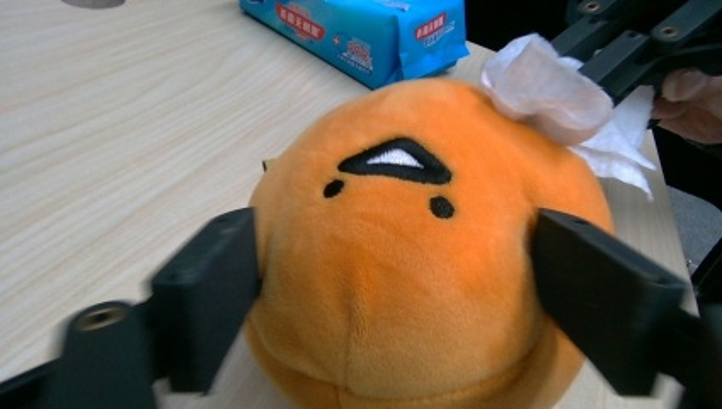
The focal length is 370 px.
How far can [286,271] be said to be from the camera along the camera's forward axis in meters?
0.09

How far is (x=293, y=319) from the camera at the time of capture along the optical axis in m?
0.08

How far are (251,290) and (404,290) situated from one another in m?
0.04

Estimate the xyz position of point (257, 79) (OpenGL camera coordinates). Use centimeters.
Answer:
(-8.1, 9.9, -29.1)

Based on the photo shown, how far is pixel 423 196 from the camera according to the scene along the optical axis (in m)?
0.08

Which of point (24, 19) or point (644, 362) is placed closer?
point (644, 362)

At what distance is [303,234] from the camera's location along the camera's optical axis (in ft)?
0.28

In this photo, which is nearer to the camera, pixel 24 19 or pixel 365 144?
pixel 365 144

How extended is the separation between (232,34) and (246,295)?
0.32 metres

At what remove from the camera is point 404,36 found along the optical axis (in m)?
0.28

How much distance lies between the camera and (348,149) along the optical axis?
0.09 meters

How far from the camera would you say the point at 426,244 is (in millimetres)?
79

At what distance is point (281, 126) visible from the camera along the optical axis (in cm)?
25.5

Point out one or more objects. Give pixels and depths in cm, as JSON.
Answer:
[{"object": "orange plush", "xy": [409, 256], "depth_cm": 7.8}, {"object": "blue wipes pack", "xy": [366, 31], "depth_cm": 28.5}, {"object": "desk", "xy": [126, 128], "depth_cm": 22.5}]

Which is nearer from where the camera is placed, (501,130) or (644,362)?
(644,362)

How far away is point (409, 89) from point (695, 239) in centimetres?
175.9

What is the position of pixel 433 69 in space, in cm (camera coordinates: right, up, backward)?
(6.3, 11.9, -32.2)
